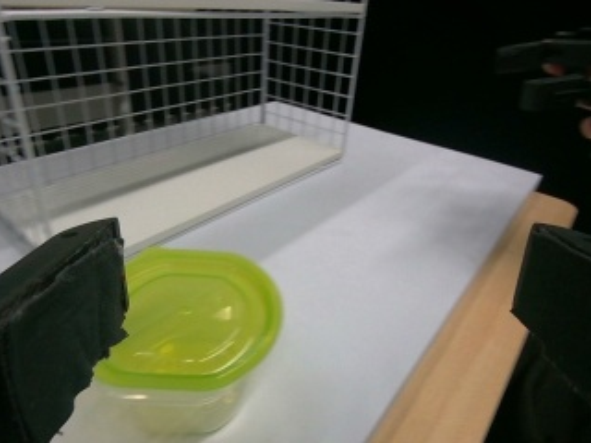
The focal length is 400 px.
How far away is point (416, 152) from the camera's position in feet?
2.08

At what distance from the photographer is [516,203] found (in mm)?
503

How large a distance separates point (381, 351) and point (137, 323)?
0.540 ft

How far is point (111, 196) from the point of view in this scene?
0.40 meters

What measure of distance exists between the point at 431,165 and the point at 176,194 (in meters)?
0.37

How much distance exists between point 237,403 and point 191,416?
0.03m

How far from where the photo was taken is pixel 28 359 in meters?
0.06

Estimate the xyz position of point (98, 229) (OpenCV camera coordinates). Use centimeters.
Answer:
(-4.0, 0.2, 8.1)

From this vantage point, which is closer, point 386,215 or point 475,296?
point 475,296

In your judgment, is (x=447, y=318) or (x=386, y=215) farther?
(x=386, y=215)

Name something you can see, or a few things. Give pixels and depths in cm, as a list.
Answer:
- tub (189, 336): 19.4 cm

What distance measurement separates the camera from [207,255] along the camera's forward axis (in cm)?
24.9

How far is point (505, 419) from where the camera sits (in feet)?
0.91

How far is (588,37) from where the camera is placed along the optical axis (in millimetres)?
381

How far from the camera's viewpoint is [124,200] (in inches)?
15.46

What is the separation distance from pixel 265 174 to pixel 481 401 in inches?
12.42

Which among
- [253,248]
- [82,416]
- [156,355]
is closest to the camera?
[156,355]

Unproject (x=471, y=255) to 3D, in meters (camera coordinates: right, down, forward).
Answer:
(0.170, 0.033, 0.393)
